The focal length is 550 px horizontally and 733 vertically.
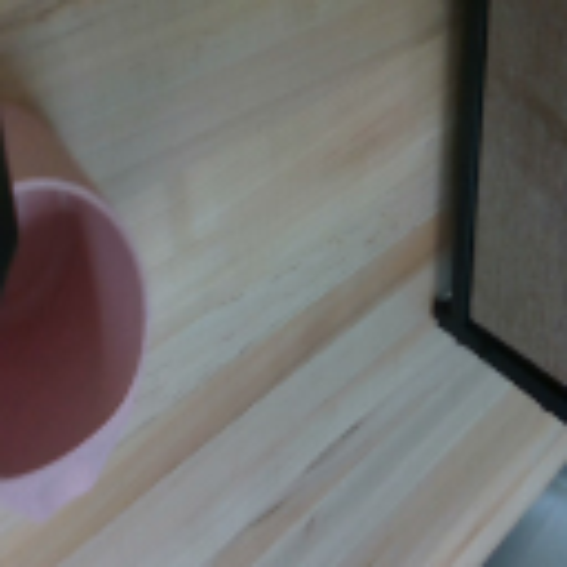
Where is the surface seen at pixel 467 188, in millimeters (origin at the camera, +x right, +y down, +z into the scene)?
(137, -52, 411)

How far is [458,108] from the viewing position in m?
0.41

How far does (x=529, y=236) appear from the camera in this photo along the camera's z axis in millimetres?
385

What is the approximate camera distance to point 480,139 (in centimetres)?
39.2

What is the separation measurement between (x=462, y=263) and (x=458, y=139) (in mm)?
72

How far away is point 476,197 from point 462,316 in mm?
79

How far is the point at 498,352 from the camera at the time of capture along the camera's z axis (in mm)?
431

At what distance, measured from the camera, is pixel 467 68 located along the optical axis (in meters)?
0.39

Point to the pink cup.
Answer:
(55, 334)

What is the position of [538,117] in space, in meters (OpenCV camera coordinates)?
(0.164, -0.080, 0.358)

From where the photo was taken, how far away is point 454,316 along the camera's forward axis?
1.493 ft

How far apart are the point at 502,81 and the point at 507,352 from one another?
6.06 inches

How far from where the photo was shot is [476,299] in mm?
436

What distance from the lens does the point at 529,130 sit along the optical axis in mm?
365
